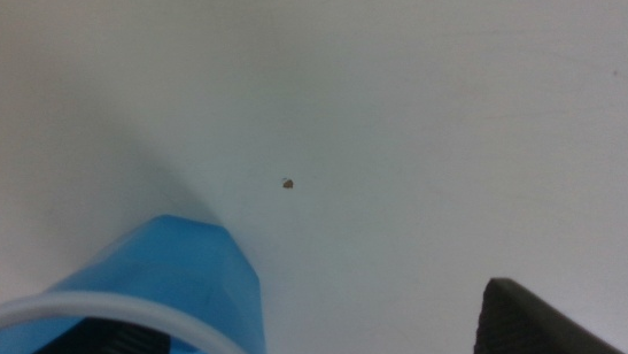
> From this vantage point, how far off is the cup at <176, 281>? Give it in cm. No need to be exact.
Around 14 cm
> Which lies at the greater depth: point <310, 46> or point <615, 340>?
Point <615, 340>
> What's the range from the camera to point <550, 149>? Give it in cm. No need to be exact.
Around 16 cm
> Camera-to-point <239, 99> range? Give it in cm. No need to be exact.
Around 15 cm
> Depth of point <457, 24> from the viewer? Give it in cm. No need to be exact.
Around 15 cm
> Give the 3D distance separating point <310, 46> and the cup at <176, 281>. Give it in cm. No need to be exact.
Around 8 cm
